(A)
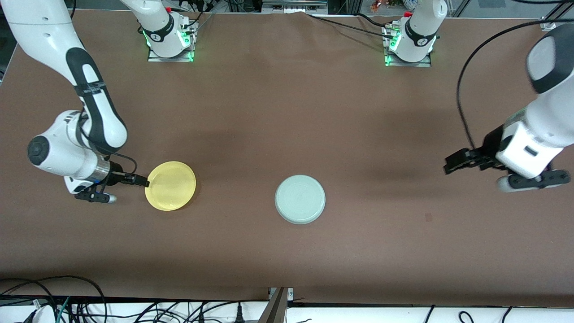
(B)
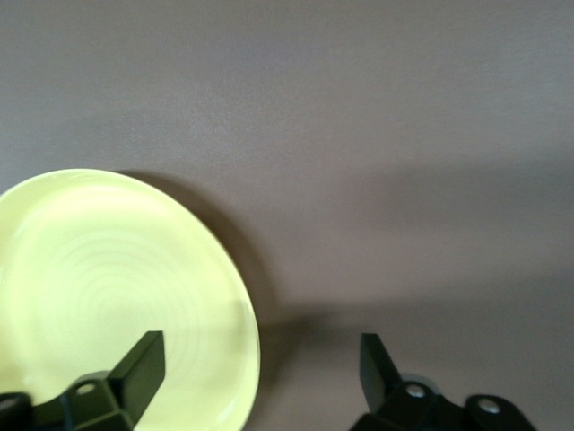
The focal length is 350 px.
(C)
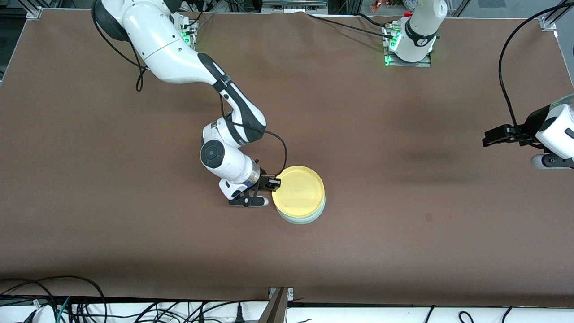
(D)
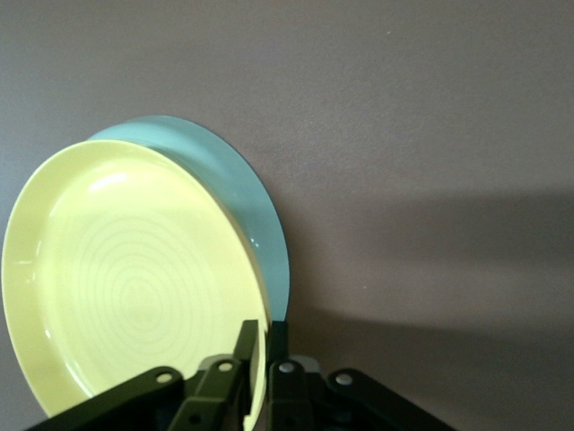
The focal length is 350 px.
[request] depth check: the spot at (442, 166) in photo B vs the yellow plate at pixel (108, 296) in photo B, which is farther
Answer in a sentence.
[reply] The yellow plate at pixel (108, 296) in photo B is further away.
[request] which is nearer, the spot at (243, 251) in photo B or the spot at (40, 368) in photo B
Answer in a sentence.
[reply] The closer one is the spot at (243, 251) in photo B.
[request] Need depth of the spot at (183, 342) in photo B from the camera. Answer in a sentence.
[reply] The depth is 0.198 m.
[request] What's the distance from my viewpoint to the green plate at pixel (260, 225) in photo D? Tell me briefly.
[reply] Somewhere near 0.184 m.
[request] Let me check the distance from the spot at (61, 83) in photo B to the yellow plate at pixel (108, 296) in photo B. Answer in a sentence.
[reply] It comes to 0.121 m.
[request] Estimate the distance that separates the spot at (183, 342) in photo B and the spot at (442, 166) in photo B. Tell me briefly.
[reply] approx 0.167 m
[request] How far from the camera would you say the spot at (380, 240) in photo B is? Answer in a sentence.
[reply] That's 0.174 m.
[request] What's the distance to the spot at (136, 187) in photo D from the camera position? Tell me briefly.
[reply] Looks like 0.198 m.
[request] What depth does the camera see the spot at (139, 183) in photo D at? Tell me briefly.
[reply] Looks like 0.197 m.
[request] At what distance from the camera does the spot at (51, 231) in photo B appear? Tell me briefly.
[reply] Depth: 0.198 m.
